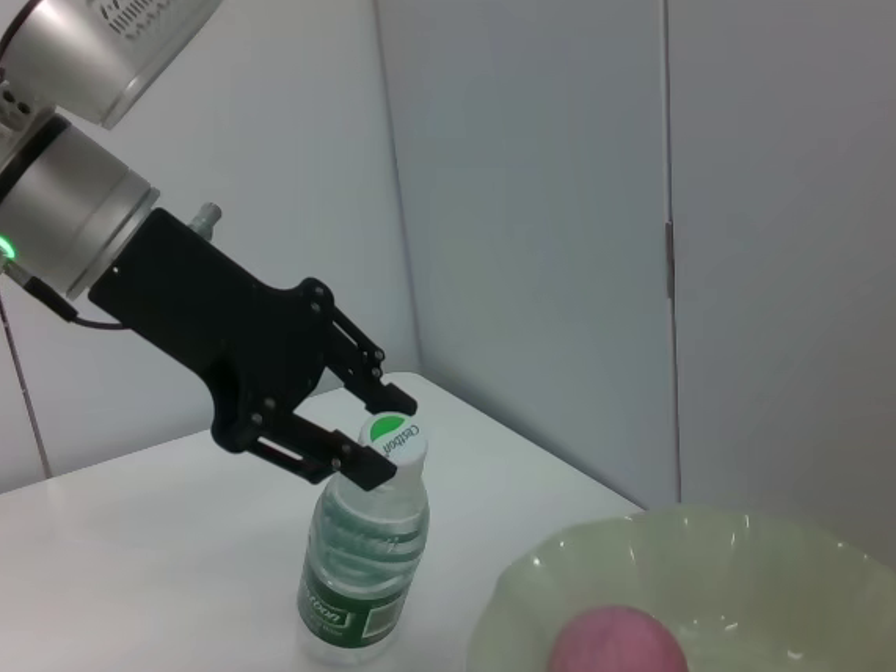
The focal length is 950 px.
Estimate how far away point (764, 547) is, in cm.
51.3
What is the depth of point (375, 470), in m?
0.424
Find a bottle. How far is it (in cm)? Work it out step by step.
Position in the image: (361, 558)
Opposite edges: (310, 520), (422, 552)
Span in the image = sqrt((422 - 310)**2 + (552 - 520)**2) = 116 px
Real span ~ 5.9 cm
Depth = focal length * real span / span in the image = 950 * 5.9 / 116 = 48.3 cm
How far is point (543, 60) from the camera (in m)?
0.630
